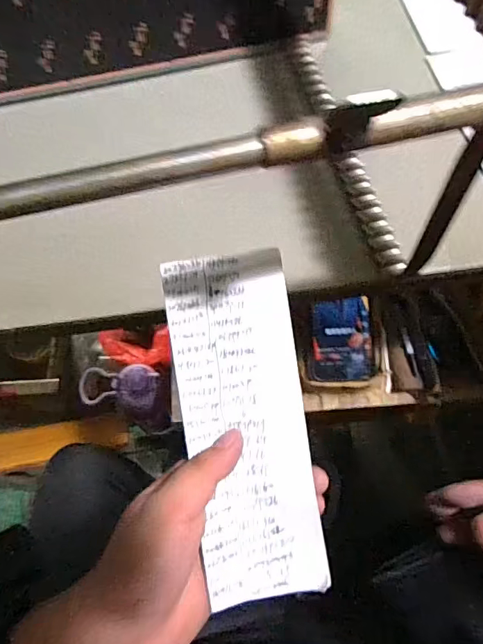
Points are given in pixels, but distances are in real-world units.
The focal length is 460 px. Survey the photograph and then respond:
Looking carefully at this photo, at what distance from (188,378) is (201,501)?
72 mm

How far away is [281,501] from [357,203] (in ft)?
0.782

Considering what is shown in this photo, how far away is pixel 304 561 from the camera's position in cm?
27.8

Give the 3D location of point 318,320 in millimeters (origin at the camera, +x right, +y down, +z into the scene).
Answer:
(91, -1, 540)

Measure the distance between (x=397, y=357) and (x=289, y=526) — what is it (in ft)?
1.085

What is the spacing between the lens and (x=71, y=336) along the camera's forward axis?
0.778m

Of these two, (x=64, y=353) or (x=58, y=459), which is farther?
(x=64, y=353)

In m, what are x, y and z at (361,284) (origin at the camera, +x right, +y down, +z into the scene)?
(0.092, -0.028, 0.349)

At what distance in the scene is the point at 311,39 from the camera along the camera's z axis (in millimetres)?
461

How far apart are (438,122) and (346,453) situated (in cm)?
94.5

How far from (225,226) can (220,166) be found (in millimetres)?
216

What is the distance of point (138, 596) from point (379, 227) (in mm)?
297

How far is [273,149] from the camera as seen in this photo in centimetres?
17.0

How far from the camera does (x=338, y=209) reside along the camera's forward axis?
37.5 centimetres

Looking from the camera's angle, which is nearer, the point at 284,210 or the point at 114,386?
the point at 284,210

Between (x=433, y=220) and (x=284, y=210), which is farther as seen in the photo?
(x=284, y=210)

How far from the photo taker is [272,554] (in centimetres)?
28.2

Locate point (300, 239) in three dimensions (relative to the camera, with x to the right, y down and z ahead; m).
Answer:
(0.048, -0.066, 0.366)

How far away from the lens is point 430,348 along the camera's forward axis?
21.33 inches

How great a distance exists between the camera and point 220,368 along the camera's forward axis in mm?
284

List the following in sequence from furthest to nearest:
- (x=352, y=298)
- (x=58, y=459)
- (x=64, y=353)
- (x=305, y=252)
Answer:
(x=64, y=353) > (x=58, y=459) > (x=352, y=298) > (x=305, y=252)

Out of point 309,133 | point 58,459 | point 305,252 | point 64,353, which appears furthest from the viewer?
point 64,353

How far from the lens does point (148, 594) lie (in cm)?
23.1
